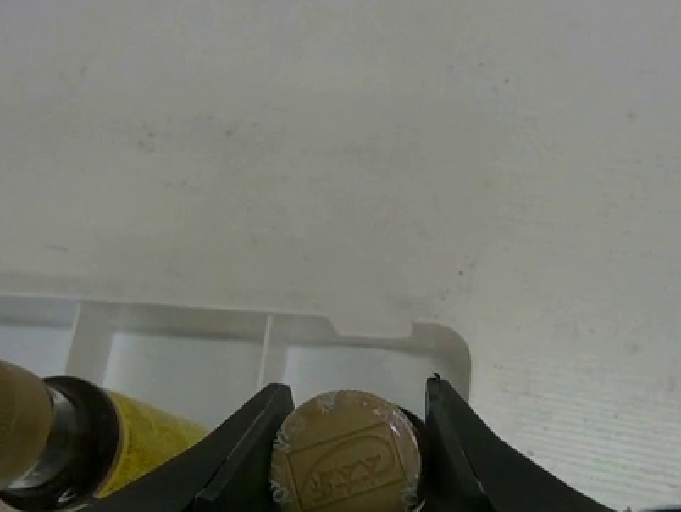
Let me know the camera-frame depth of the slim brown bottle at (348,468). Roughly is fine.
~112 mm.

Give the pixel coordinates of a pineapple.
No pineapple visible.

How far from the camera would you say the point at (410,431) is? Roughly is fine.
~117 mm.

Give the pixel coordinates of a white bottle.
No white bottle in this image.

